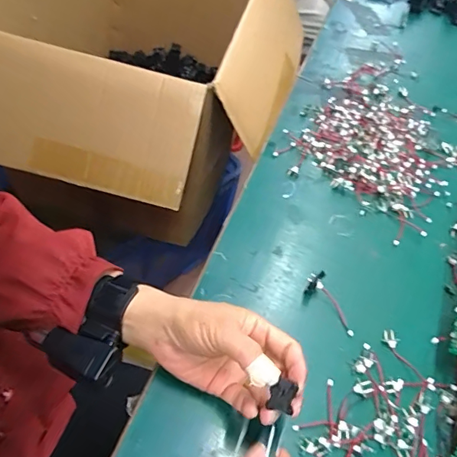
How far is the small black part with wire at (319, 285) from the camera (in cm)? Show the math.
Edges: (319, 271), (350, 337)
Real size ≈ 7.1 cm
Size in pixels = √((350 − 319)² + (337 − 271)²) = 73 px
Focal length ≈ 450 px
Distance from the camera = focal length × real size ÷ size in pixels = 450 × 7.1 ÷ 73 = 43.8 cm
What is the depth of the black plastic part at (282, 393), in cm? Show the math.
Edges: (286, 378), (278, 411)
Real size ≈ 2.5 cm
Size in pixels = √((286 − 278)² + (411 − 378)²) = 34 px
Distance from the camera = focal length × real size ÷ size in pixels = 450 × 2.5 ÷ 34 = 33.1 cm
